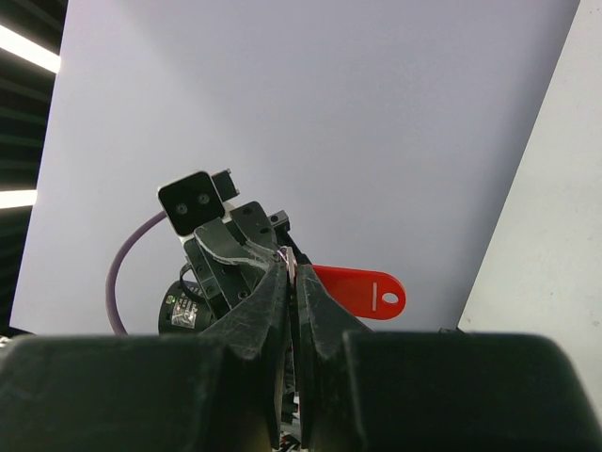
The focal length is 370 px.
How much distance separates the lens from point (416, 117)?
748 mm

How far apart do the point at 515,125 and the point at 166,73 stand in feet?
2.343

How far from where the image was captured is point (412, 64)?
0.731 meters

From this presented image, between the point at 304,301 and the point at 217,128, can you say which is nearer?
the point at 304,301

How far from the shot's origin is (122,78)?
72.7cm

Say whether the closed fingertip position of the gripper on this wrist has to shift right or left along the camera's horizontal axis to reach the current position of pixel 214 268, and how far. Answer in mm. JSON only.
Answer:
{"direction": "left", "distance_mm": 52}

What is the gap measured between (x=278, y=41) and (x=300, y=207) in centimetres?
32.8

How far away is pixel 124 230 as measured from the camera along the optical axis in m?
0.768

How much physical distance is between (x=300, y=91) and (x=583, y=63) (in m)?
0.497

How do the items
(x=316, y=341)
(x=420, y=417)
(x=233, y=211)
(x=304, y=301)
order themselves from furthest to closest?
(x=233, y=211) → (x=304, y=301) → (x=316, y=341) → (x=420, y=417)

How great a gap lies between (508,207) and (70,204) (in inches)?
34.96

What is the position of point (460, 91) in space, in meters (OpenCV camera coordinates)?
(0.326, -0.268, 0.742)

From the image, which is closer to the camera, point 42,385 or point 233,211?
point 42,385

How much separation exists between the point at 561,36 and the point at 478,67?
0.569 feet

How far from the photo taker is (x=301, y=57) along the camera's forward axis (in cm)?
72.5

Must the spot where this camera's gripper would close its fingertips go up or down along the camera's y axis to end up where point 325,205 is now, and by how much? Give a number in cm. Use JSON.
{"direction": "up", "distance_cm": 5.8}

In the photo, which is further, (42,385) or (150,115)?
(150,115)

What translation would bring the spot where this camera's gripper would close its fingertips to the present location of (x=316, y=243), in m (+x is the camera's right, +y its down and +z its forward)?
(0.040, 0.021, 0.634)

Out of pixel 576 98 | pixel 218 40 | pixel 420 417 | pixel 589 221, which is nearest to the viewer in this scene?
pixel 420 417

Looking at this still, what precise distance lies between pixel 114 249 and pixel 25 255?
0.626 feet

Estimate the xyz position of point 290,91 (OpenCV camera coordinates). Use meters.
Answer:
(-0.018, -0.264, 0.735)

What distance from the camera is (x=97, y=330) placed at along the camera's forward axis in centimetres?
79.9

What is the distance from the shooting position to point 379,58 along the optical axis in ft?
2.389

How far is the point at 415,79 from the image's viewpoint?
736mm

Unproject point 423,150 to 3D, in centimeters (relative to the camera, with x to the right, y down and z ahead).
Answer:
(25.6, -15.3, 75.8)

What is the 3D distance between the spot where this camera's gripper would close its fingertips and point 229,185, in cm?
16.3

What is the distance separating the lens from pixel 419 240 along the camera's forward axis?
2.585 ft
